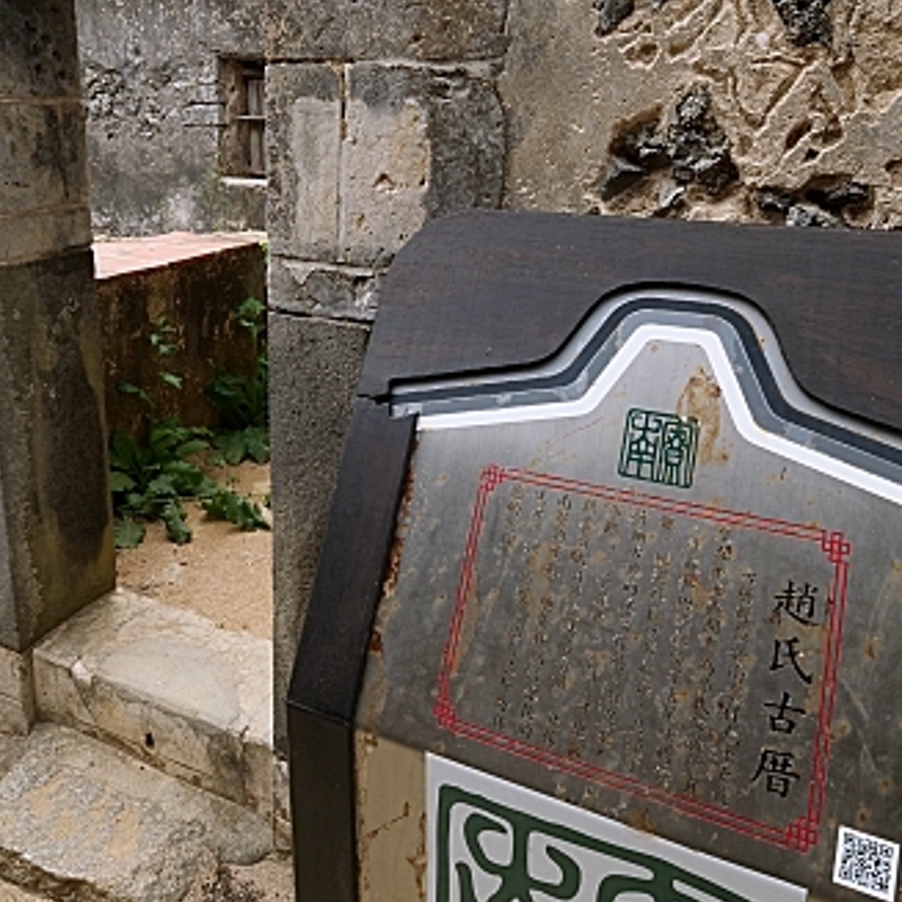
### Estimate the red printed border located at (622,782)'s real width, not how big it looks in the image.
(A) 206 mm
(B) 300 mm
(B) 300 mm

### What's the camera depth reading for the red printed border located at (622,782)?
(A) 214 mm
(B) 450 mm
(C) 944 mm
(C) 944 mm

### Please report the distance between the lens and the metal plaque located at (677,630).
(A) 949 mm
(B) 1784 mm
(A) 949 mm

